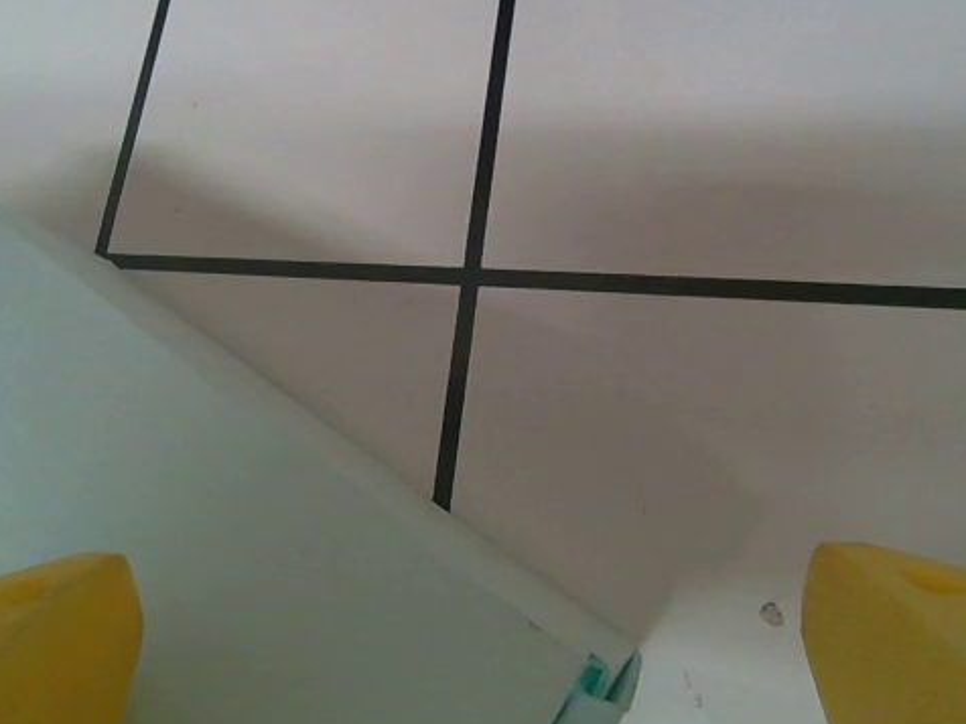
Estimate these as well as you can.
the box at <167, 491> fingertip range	5.7 centimeters
